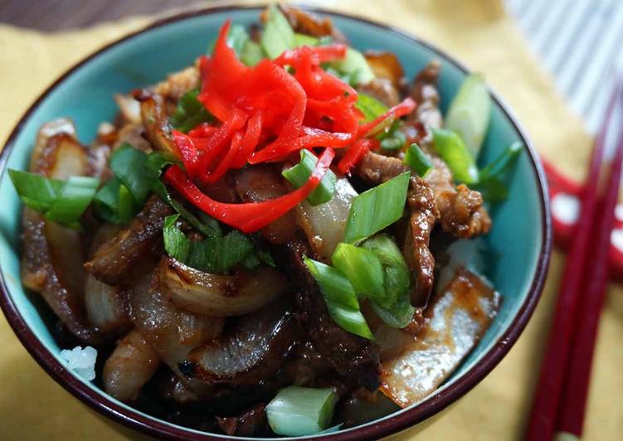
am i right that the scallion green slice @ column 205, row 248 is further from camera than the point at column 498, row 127 no
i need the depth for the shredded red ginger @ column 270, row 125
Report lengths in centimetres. Close to 21.0 cm.
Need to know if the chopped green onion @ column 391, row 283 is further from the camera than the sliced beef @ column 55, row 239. no
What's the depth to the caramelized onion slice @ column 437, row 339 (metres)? Somewhere near 0.216 m.
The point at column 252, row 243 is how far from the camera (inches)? Somewhere near 8.0 in.
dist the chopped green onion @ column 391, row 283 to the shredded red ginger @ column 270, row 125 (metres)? That's roughly 0.045 m.
